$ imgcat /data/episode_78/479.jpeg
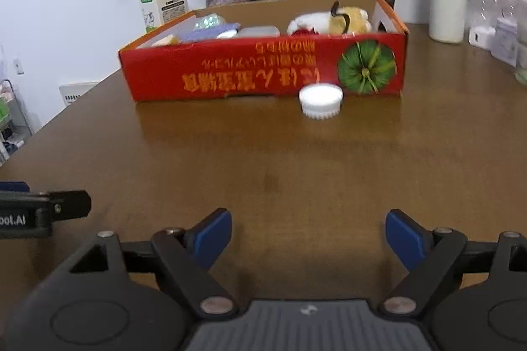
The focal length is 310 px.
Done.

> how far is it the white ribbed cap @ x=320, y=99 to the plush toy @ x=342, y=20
17.6 cm
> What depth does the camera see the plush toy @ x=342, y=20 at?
39.8 cm
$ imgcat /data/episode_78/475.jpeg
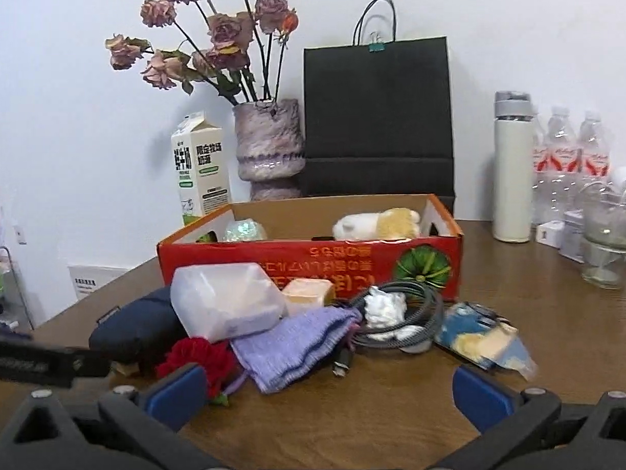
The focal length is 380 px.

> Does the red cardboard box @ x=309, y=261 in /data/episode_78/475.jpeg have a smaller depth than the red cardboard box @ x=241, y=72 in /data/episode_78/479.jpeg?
no
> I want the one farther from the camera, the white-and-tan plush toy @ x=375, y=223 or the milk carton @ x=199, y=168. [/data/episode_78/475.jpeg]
the milk carton
